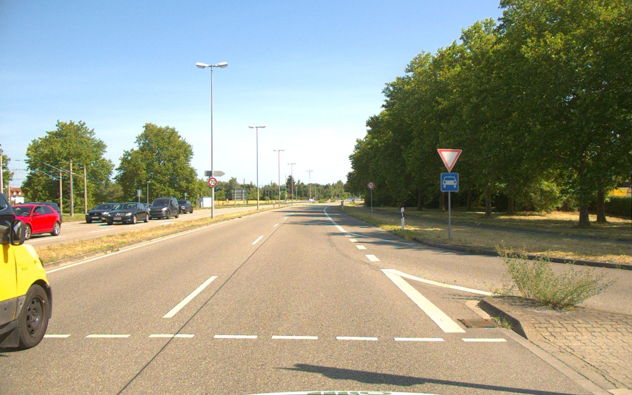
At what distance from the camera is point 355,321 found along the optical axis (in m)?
6.73

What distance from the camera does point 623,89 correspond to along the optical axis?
88.4ft

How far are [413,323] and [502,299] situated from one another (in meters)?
1.89

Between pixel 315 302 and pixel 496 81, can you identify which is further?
pixel 496 81

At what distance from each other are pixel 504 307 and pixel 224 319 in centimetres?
369

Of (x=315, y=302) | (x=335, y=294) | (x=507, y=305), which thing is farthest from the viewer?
(x=335, y=294)

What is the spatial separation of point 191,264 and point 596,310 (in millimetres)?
8681

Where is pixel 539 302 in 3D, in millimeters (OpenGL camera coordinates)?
(3051, -1447, -7443)

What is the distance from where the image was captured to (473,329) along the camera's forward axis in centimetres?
642

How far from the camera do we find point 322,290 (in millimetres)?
8942

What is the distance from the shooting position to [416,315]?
7.13 metres

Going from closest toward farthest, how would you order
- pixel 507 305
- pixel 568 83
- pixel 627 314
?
pixel 627 314, pixel 507 305, pixel 568 83

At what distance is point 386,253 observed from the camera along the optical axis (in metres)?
15.2

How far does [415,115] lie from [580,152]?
18616mm

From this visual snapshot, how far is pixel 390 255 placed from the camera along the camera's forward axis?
14630 millimetres

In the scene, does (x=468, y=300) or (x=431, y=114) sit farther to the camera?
(x=431, y=114)

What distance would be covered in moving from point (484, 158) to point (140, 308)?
27225 millimetres

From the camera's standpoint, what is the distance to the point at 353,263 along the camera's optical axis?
499 inches

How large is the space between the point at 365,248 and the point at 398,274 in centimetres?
584

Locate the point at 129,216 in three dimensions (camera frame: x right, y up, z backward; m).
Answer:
(-12.55, -1.37, -34.82)

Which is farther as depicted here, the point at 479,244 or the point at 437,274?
the point at 479,244

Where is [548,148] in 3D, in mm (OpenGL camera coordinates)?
(14145, 2700, -33130)

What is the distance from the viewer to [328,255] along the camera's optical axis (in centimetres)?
1476
